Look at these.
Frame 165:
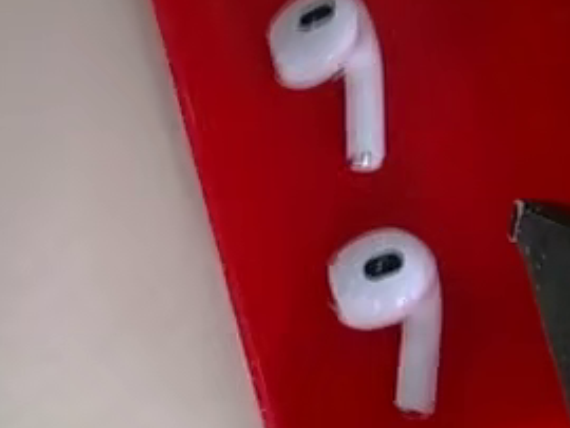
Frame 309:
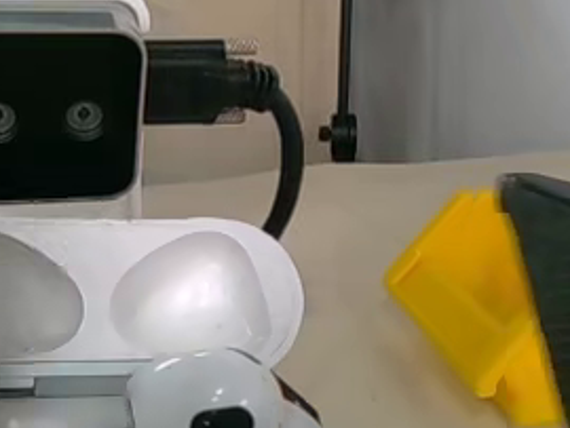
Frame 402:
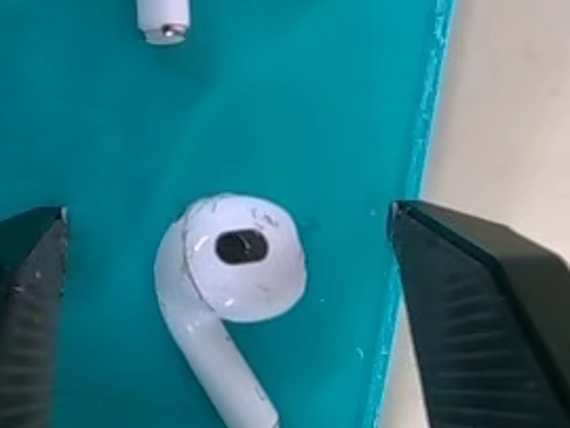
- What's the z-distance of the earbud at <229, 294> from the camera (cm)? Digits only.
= 11.3
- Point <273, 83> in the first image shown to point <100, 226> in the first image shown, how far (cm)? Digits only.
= 4.4
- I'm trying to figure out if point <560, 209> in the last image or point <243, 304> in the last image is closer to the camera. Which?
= point <243, 304> in the last image
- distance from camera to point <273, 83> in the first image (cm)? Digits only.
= 16.4
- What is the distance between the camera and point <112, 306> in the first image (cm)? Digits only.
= 15.7
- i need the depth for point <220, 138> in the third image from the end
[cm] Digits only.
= 16.3
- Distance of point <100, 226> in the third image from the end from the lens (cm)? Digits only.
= 15.9
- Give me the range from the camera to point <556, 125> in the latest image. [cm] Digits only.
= 13.4
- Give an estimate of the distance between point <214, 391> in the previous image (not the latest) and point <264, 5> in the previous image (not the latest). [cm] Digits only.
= 98.8
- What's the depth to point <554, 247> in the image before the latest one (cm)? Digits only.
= 9.7
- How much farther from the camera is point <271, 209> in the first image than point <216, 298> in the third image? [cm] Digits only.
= 4.8
